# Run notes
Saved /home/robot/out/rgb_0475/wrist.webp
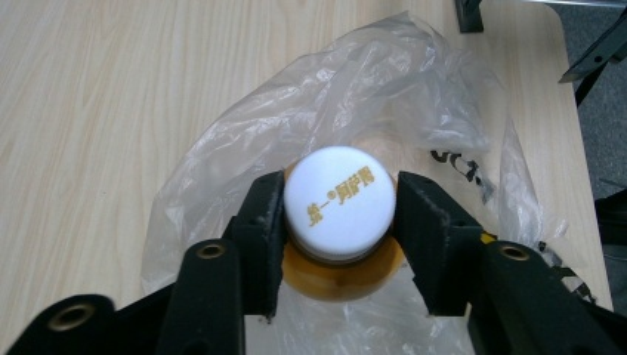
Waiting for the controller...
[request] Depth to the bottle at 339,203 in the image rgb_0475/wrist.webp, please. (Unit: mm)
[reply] 88 millimetres or so.
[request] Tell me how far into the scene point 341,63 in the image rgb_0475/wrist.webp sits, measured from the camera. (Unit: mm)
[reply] 217 millimetres or so.
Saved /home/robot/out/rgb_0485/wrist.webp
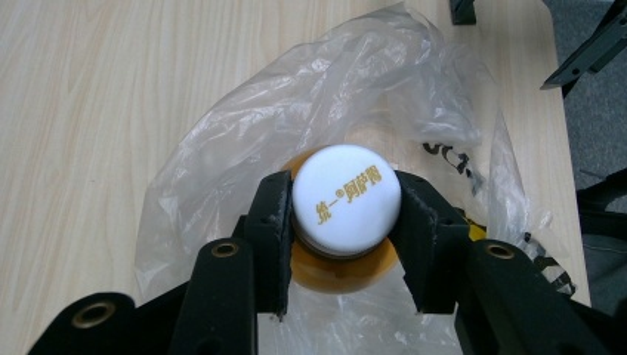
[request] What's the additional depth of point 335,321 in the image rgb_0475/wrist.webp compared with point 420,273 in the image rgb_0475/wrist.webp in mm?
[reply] 143 millimetres behind.
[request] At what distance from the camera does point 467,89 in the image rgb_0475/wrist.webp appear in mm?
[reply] That's 226 millimetres.
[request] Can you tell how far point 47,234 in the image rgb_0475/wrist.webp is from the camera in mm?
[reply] 252 millimetres or so.
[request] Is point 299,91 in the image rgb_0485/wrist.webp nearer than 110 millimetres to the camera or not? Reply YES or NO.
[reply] NO
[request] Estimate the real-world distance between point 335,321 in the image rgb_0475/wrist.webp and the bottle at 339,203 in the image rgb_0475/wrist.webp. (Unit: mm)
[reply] It's about 166 millimetres.
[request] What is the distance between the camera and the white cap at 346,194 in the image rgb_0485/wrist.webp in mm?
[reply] Close to 91 millimetres.
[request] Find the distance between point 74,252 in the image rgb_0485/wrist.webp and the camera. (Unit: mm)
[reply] Depth: 241 millimetres.
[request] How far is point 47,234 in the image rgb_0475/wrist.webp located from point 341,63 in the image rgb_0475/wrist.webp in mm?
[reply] Just about 262 millimetres.
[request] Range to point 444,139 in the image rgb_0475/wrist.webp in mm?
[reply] Approximately 219 millimetres.
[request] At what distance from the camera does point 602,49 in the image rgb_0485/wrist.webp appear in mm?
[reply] Around 156 millimetres.
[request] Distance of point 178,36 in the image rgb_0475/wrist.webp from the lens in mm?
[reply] 303 millimetres, roughly.
